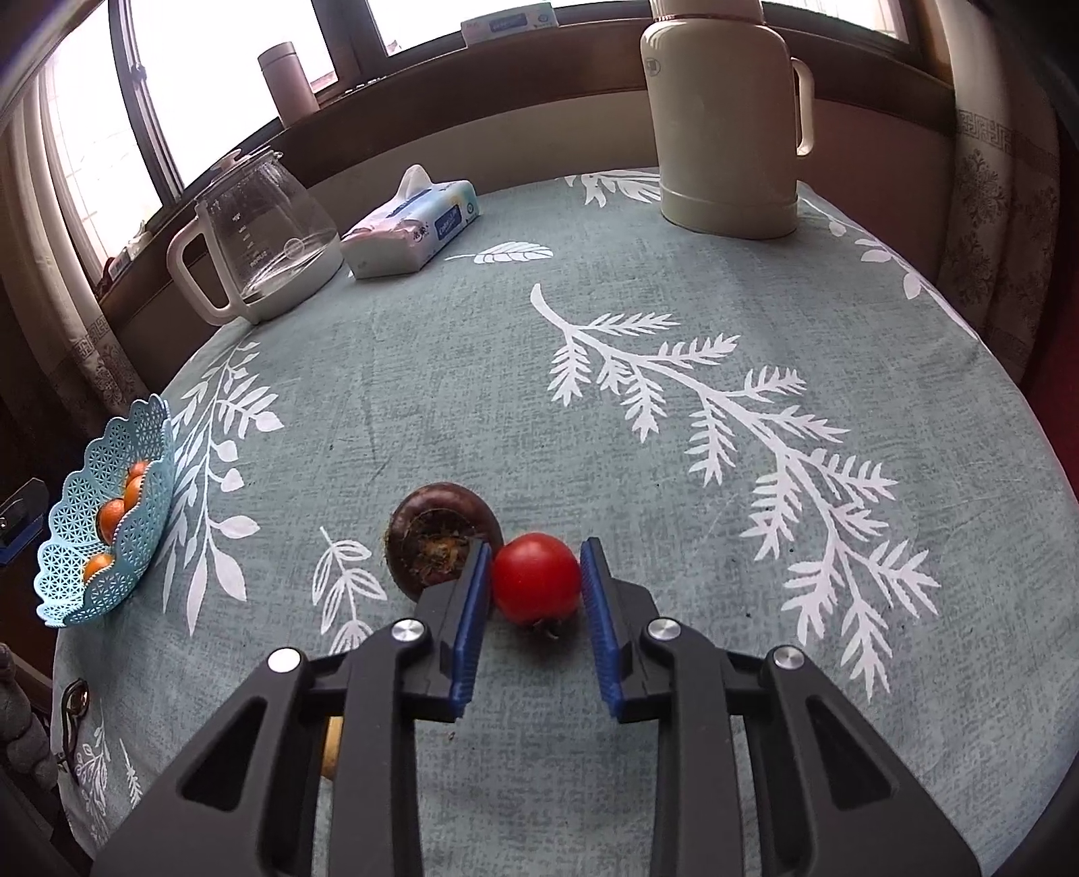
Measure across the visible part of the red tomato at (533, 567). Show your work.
Physical span ≈ 2.8 cm
Endpoints: (528, 532), (542, 623)
Span in pixels = √((542 - 528)² + (623 - 532)²) = 92 px
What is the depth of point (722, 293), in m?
0.21
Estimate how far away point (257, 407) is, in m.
0.26
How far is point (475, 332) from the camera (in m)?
0.24
